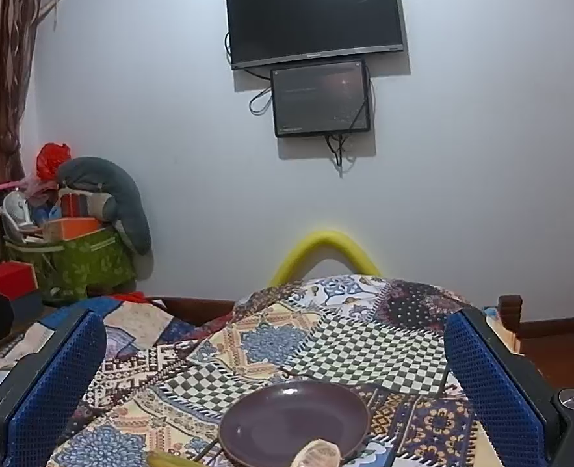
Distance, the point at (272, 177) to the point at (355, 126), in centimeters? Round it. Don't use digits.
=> Forty-three centimetres
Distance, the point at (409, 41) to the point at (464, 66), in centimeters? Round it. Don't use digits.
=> Twenty-five centimetres
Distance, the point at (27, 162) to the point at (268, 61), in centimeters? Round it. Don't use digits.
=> One hundred fifty-four centimetres
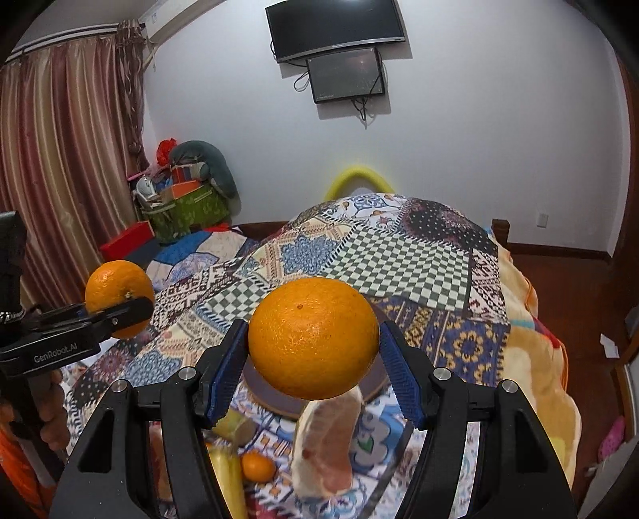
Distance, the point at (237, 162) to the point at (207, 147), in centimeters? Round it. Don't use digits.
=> Twenty-four centimetres
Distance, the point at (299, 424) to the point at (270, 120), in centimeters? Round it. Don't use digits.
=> One hundred fifty-seven centimetres
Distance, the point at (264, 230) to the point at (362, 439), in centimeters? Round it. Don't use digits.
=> Ninety-three centimetres
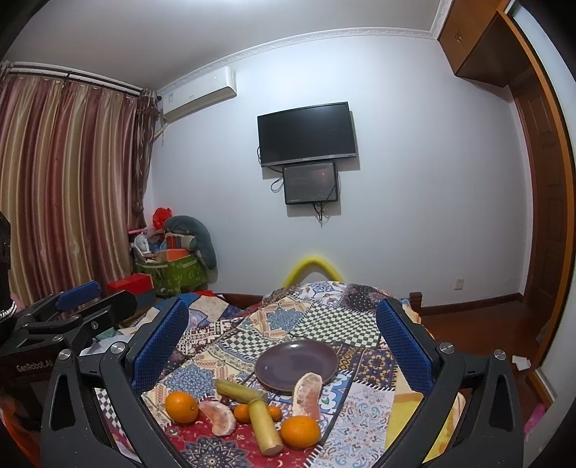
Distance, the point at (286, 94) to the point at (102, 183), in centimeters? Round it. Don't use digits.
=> One hundred seventy-six centimetres
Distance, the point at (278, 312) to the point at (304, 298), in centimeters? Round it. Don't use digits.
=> Twelve centimetres
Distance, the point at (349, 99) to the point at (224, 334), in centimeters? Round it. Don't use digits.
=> One hundred seventy-three centimetres
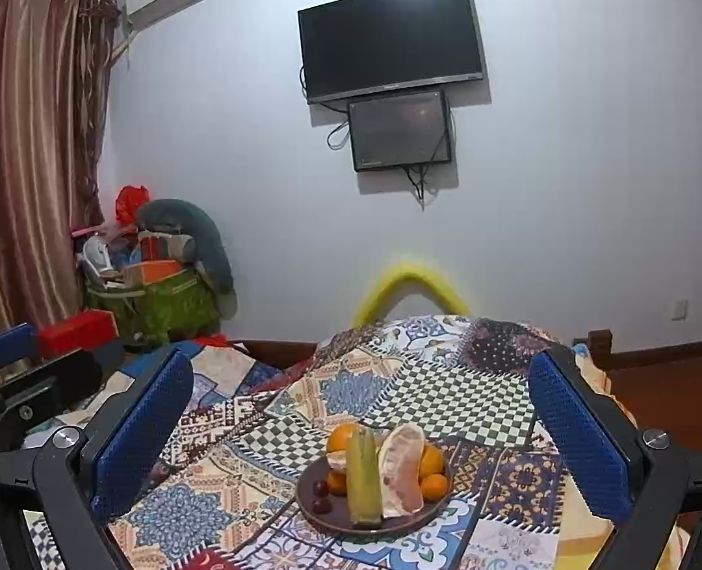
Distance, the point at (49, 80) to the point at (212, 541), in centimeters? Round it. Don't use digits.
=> Two hundred twenty-five centimetres
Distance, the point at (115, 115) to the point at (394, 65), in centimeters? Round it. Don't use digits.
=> One hundred sixty-eight centimetres
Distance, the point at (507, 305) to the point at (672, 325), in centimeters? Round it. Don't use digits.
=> Eighty-three centimetres
